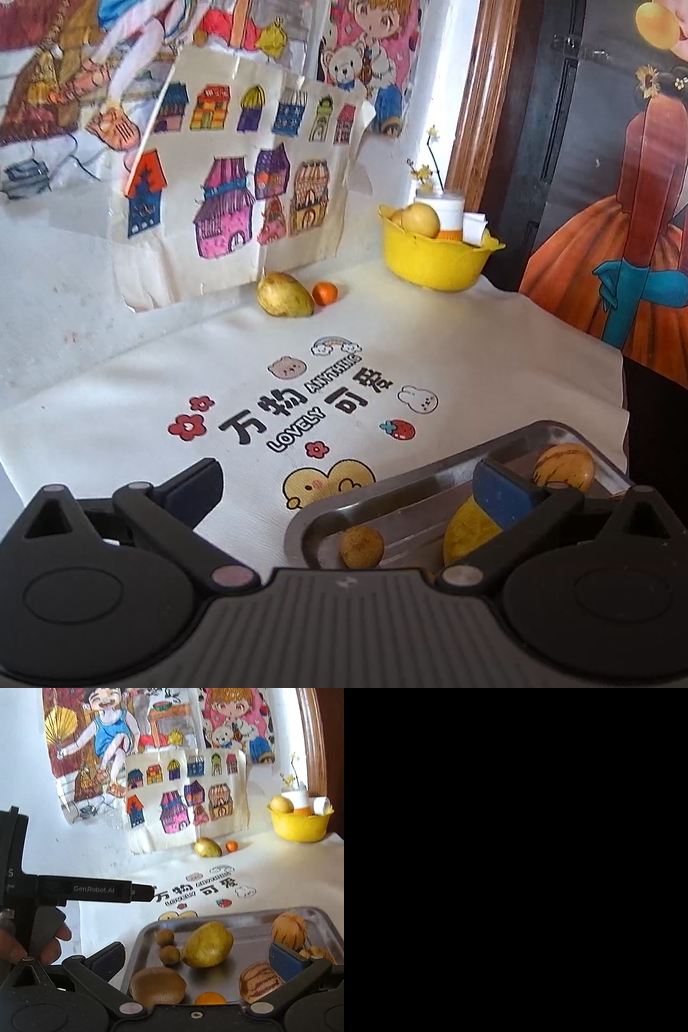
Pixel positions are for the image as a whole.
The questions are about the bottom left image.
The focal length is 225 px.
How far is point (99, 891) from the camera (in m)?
0.177
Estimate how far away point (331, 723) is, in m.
0.465
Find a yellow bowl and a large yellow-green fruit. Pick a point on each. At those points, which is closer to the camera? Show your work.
Yellow bowl: at (299, 827), depth: about 54.3 cm
Large yellow-green fruit: at (207, 948), depth: about 26.4 cm
Compare the depths: 26.4 < 54.3
Closer: large yellow-green fruit
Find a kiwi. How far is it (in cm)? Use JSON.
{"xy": [158, 985], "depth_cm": 22.5}
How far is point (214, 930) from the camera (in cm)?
27.5
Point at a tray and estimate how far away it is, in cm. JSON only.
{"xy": [146, 932], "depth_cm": 35.2}
